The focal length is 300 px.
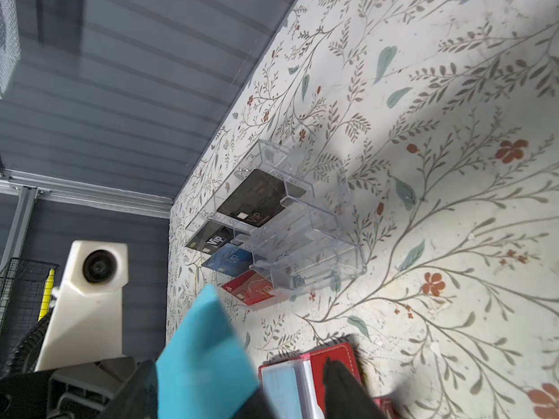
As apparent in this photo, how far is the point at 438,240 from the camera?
0.733ft

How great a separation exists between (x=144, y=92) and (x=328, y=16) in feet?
1.259

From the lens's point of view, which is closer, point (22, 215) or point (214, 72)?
point (214, 72)

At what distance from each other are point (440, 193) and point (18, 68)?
2.167 feet

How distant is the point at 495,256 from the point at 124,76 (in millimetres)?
594

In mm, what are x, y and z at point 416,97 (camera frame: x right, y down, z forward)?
(106, -84, 253)

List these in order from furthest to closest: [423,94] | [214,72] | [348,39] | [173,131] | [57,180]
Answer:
1. [57,180]
2. [173,131]
3. [214,72]
4. [348,39]
5. [423,94]

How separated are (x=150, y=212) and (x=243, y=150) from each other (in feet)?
1.678

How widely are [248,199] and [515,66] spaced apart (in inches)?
8.20

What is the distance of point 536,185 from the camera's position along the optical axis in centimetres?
18.4

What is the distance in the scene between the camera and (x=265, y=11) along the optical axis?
0.480 meters

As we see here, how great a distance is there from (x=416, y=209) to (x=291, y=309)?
175mm

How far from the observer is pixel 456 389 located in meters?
0.201

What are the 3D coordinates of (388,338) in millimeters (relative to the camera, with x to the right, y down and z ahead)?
(81, 92, 243)

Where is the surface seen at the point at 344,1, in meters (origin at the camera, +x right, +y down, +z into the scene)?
(0.069, -0.218, 0.343)

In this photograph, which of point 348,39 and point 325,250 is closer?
point 325,250

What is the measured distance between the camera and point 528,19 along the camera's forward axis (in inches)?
7.82

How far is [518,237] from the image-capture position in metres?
0.188

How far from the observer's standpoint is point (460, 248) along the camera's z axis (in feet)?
0.692

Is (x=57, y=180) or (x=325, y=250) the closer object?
(x=325, y=250)

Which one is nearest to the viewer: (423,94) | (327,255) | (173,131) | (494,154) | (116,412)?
(116,412)

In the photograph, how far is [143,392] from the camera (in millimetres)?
76

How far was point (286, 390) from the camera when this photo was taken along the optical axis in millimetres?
310
